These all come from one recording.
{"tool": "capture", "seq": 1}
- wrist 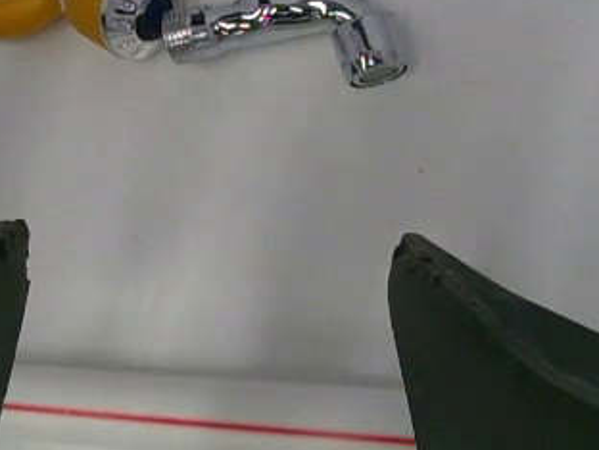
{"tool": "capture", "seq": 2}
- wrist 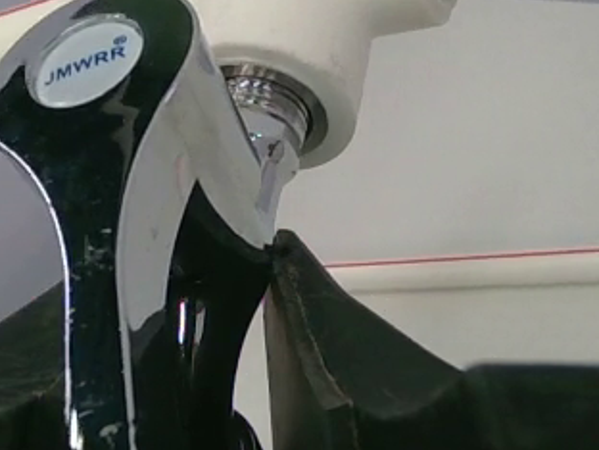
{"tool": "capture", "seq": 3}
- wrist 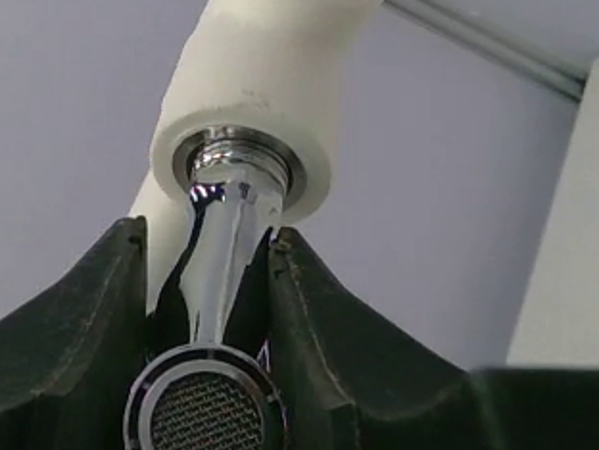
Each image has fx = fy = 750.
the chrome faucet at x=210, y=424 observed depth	4.1 inches.
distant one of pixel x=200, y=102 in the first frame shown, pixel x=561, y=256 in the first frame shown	Pixel x=200, y=102 in the first frame shown.
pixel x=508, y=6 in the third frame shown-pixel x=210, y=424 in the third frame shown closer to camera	Pixel x=210, y=424 in the third frame shown.
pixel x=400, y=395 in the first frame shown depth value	9.5 inches.
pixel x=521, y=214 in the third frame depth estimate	34.5 inches.
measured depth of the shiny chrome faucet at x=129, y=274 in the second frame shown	3.4 inches.
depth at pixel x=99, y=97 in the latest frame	30.1 inches.
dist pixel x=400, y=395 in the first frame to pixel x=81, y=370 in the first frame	4.5 inches.
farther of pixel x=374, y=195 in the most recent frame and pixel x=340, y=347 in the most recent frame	Pixel x=374, y=195 in the most recent frame.
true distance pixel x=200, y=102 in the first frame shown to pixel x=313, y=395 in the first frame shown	4.3 inches.
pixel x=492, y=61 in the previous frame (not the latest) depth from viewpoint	27.4 inches.
